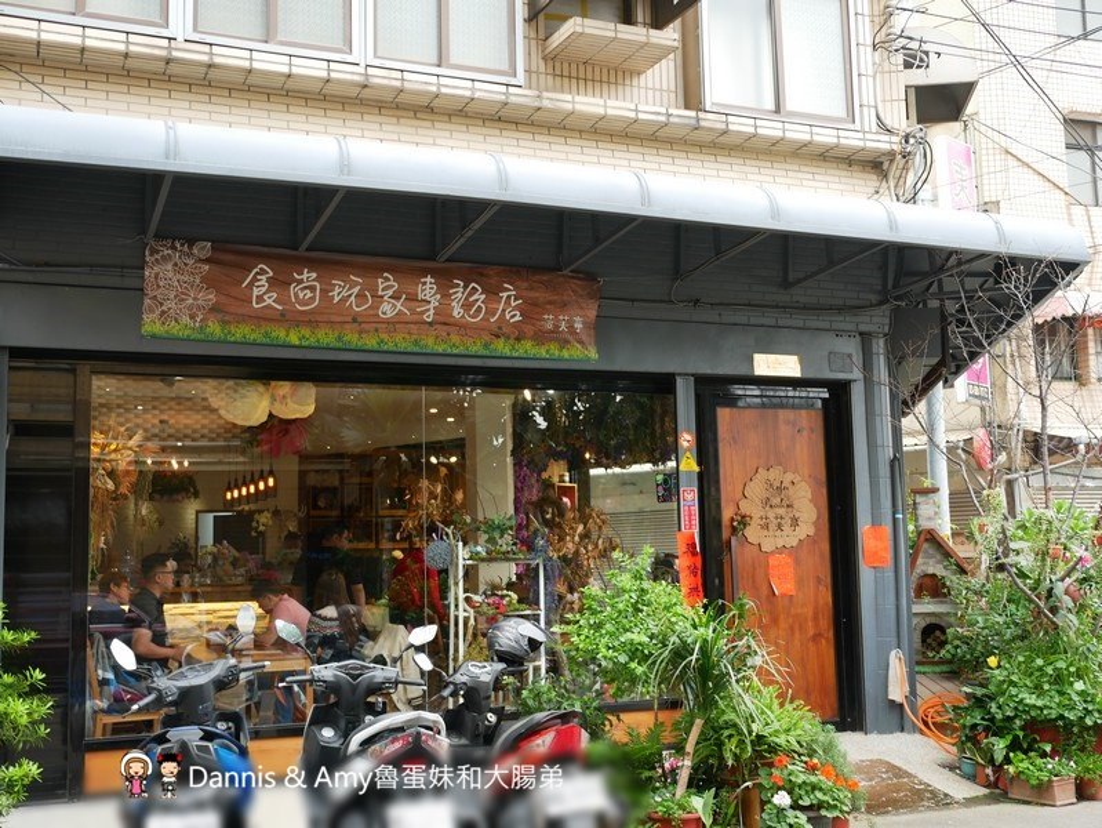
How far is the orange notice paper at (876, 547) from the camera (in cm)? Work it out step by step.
Edge pixels: (876, 524), (876, 568)
Real size: about 31.8 cm
Apparent size = 568 - 524 = 44 px
Focal length: about 1270 px
Depth = focal length * real size / apparent size = 1270 * 31.8 / 44 = 917.9 cm
